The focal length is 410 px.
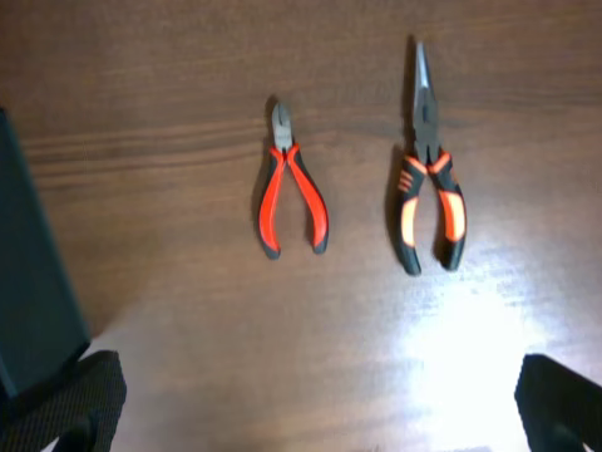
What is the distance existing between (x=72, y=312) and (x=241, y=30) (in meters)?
0.24

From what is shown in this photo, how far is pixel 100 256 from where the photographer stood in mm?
314

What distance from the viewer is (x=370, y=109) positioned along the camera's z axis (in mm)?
290

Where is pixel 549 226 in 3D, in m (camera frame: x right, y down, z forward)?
(0.202, 0.001, 0.318)

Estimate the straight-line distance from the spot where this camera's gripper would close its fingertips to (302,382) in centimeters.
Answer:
27.2

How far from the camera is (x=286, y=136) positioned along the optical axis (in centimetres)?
28.3

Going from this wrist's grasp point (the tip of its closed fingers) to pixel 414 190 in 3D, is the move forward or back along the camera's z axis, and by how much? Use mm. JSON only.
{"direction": "forward", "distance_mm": 194}

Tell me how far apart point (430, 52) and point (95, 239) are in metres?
0.28

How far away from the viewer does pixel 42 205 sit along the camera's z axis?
11.90 inches

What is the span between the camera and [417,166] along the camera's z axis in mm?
286

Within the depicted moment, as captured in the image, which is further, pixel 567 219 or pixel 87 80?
pixel 567 219

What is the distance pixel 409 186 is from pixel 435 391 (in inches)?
7.53

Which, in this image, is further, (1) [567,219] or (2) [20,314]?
(1) [567,219]

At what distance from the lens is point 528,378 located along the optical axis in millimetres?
88

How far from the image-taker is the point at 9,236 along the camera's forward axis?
0.27 m

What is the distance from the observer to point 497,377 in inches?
13.92

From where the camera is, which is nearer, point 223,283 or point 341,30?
point 341,30

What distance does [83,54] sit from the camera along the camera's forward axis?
276 mm

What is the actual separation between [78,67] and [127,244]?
0.415 feet

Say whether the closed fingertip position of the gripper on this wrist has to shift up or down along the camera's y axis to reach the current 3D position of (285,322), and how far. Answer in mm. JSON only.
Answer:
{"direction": "down", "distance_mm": 43}

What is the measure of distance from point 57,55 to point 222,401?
28.9 cm

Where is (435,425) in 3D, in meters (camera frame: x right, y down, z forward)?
(0.123, 0.181, 0.364)

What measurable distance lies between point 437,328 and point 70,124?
12.60 inches

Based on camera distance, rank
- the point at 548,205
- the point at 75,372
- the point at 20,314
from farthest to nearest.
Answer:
1. the point at 548,205
2. the point at 20,314
3. the point at 75,372

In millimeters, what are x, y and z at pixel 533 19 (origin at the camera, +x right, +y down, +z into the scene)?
(164, -146, 276)

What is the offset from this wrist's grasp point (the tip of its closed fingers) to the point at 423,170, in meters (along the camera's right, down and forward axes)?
(0.083, -0.074, 0.191)

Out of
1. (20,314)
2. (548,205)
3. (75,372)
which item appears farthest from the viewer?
(548,205)
